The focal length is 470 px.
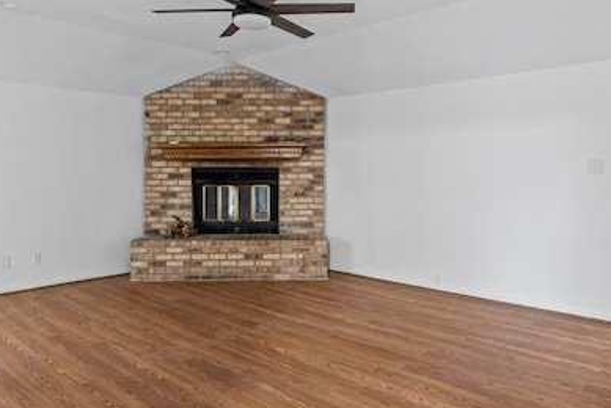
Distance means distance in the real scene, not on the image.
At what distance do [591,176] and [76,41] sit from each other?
194 inches

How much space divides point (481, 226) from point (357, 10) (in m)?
2.56

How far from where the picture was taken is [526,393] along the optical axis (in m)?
2.78

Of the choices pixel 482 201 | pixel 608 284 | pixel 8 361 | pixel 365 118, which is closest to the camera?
pixel 8 361

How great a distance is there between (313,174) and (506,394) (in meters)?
3.82

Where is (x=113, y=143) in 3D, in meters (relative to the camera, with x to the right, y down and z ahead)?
(-2.40, -0.77, 5.84)

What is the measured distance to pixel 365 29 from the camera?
4.28 metres

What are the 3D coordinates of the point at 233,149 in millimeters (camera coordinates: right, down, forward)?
(-892, -679, 5758)

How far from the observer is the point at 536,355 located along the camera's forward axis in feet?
11.0

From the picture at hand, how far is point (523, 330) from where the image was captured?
3.88m

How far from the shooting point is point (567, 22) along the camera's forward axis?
3.59m

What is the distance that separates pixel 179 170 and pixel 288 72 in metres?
1.89

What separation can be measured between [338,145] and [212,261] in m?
2.16

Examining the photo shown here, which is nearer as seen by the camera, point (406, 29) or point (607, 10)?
point (607, 10)

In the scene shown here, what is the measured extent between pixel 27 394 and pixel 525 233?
4.24 meters

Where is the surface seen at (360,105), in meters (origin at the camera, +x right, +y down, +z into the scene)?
(0.69, -1.24, 5.83)

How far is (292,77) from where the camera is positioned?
5.73m

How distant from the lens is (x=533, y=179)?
4505 millimetres

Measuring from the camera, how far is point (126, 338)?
3.68 meters

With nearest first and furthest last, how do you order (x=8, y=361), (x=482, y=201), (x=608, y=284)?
(x=8, y=361)
(x=608, y=284)
(x=482, y=201)

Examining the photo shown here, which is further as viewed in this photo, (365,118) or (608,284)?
(365,118)

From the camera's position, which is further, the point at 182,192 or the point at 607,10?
the point at 182,192

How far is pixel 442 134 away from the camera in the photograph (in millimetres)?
5128
